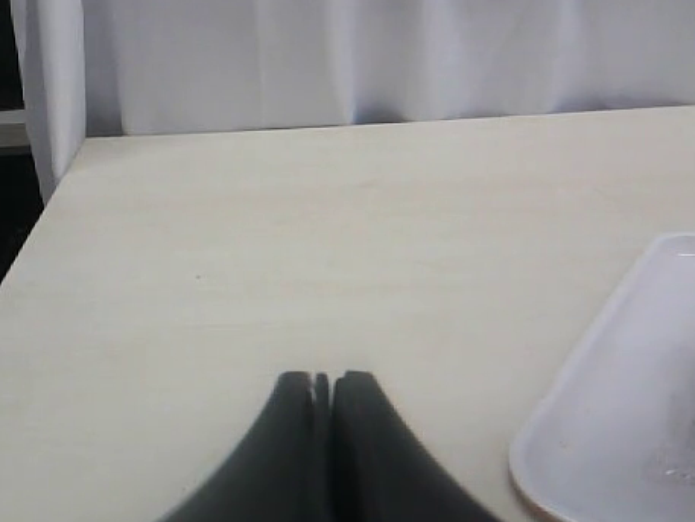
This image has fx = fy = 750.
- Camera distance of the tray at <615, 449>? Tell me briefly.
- 34.7 centimetres.
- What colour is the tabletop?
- Pale cream
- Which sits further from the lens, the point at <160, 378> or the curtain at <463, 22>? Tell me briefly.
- Looks like the curtain at <463, 22>.
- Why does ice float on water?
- Ice is less dense than liquid water.
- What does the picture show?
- A dark gripper points over a mostly bare, pale tabletop, with a white tray-like container at the right and white fabric hanging behind.
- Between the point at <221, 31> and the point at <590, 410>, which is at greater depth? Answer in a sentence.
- The point at <221, 31> is deeper.
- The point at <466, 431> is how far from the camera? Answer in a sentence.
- It's roughly 36.5 centimetres from the lens.
